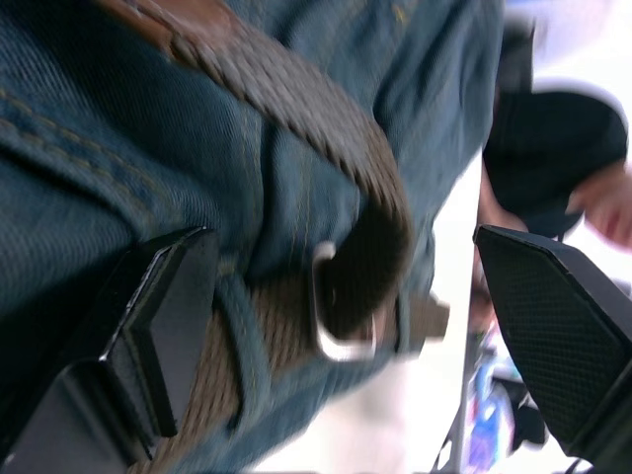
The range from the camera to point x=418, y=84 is 17.6 cm.
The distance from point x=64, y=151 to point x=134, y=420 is 4.9 cm.
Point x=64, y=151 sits 7.1 cm from the camera.
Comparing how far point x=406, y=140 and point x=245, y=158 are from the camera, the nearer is point x=245, y=158.
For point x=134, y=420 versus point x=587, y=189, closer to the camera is point x=134, y=420.
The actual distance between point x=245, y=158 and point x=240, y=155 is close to 0.2 cm.
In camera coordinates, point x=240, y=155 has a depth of 9.4 cm.
